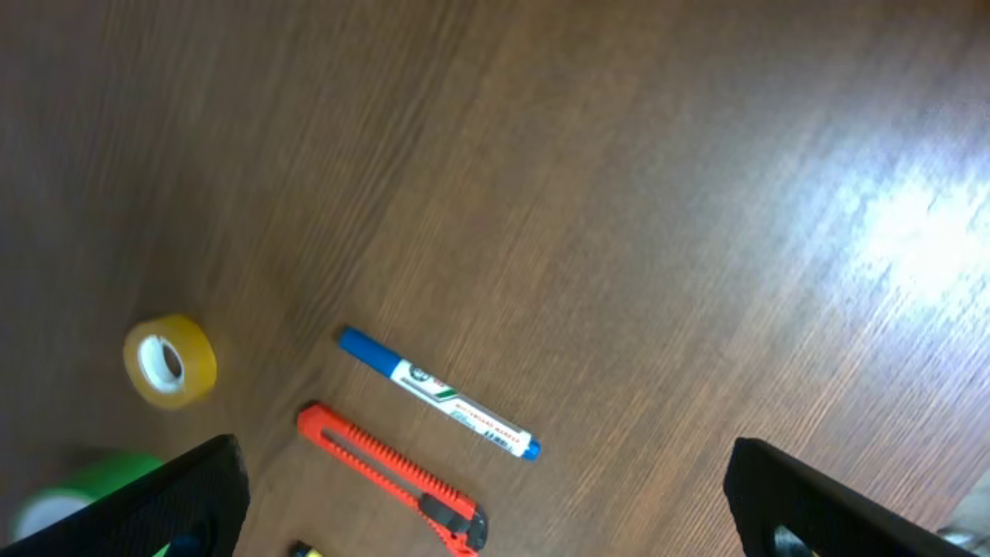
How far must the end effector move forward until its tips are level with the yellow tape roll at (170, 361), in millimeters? Still 208 mm.
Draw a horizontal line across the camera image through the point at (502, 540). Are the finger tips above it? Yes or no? Yes.
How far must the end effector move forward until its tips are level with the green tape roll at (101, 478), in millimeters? Still 169 mm.
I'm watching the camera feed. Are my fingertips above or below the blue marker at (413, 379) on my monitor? The fingertips appear below the blue marker at (413, 379) in the 2D image.
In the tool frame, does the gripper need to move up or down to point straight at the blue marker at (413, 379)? In the end effector's frame, pointing straight at the blue marker at (413, 379) requires the gripper to move down.
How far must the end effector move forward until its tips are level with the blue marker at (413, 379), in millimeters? Still 180 mm.
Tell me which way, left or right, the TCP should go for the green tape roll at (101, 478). I'm going with left.
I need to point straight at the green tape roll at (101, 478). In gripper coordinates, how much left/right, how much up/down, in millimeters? Aligning the claw with the green tape roll at (101, 478) in the tool frame takes 258 mm left and 186 mm down.
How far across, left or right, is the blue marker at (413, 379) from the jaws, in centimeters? 4.8 cm left, approximately.
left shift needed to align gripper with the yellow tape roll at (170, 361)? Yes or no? yes
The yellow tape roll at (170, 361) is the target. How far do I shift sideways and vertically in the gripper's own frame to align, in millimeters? The gripper should go 217 mm left and 120 mm down.
